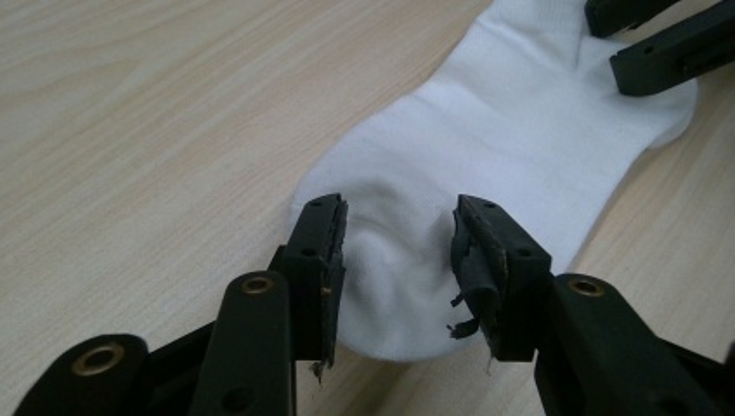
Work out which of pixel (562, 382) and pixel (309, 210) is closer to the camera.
pixel (562, 382)
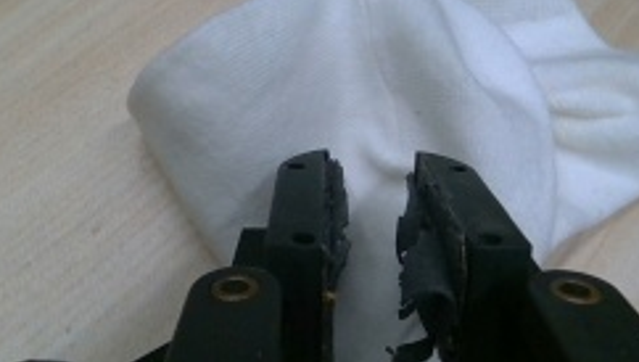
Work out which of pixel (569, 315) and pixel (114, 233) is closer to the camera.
pixel (569, 315)
